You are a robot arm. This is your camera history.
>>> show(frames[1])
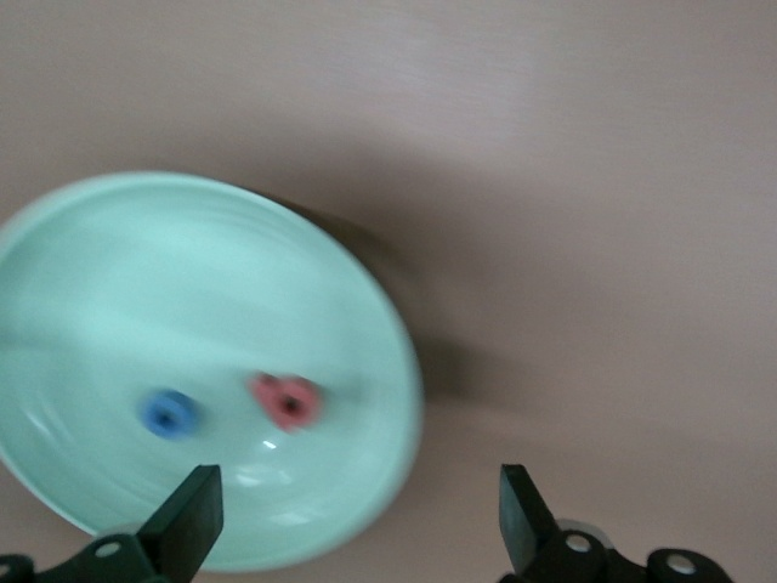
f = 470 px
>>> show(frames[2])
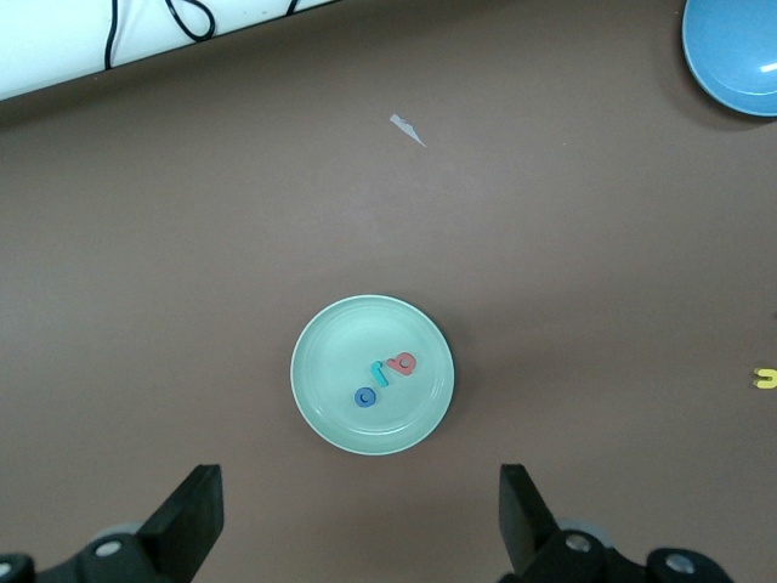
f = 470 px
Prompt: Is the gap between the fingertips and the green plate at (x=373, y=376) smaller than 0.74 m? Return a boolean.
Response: true

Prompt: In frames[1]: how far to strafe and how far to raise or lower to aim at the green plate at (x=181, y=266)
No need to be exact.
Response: 0.08 m to the left, 0.07 m up

